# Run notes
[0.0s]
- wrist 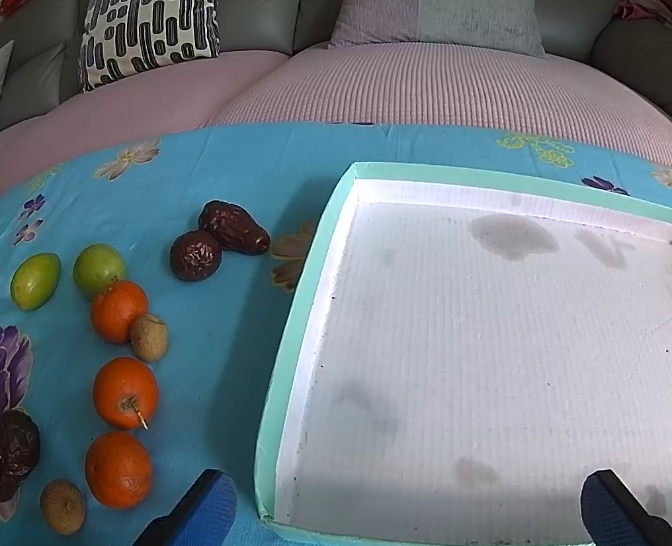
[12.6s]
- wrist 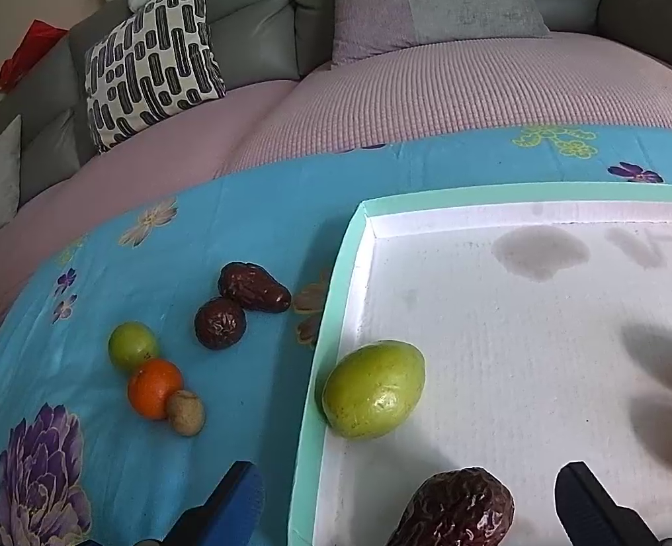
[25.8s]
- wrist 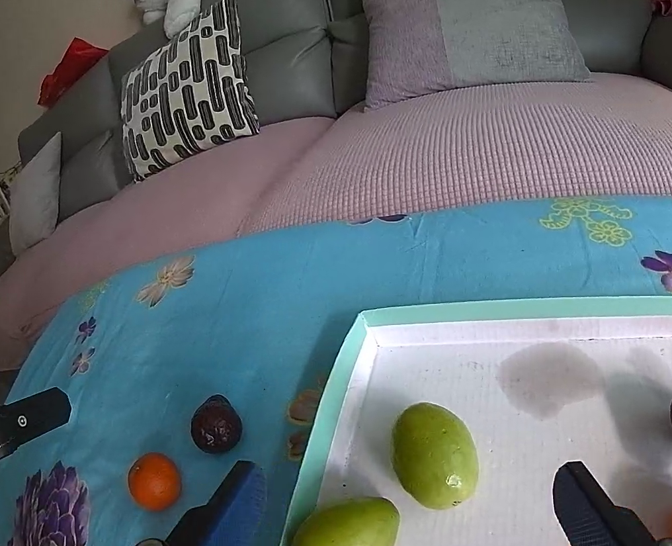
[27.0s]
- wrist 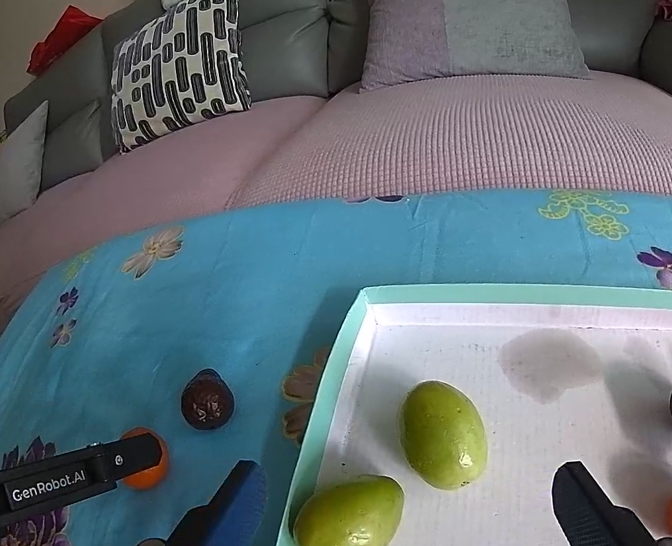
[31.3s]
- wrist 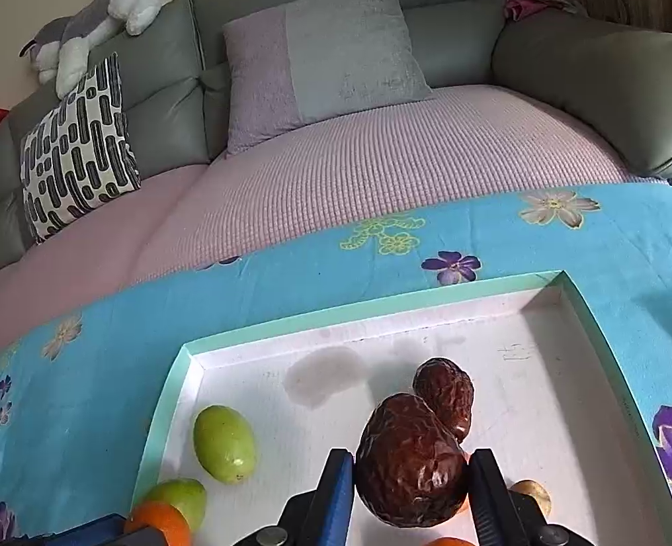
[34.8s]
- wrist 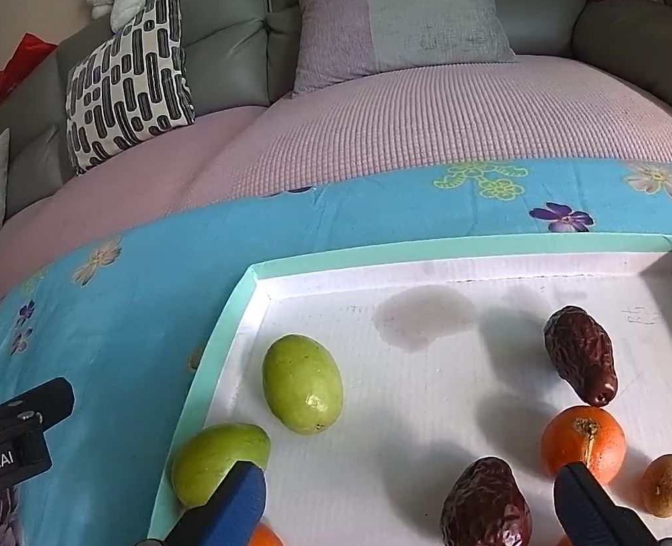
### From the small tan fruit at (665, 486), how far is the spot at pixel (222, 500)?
It's about 15.8 centimeters.

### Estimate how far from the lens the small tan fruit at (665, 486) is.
It's roughly 10.0 centimeters from the lens.

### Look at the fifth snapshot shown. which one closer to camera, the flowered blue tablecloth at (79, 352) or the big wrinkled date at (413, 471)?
The closer one is the big wrinkled date.

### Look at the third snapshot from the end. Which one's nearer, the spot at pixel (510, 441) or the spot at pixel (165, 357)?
The spot at pixel (510, 441) is in front.

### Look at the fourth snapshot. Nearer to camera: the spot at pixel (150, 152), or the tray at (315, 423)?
The tray at (315, 423) is closer to the camera.

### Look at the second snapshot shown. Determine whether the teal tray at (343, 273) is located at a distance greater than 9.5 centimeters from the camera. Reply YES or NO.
YES

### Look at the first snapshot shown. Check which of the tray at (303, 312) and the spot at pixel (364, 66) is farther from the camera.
That would be the spot at pixel (364, 66).

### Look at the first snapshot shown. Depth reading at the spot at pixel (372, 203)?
Depth: 28.7 centimeters.

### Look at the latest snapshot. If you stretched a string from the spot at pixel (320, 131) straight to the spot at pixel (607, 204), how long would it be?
36.1 centimeters

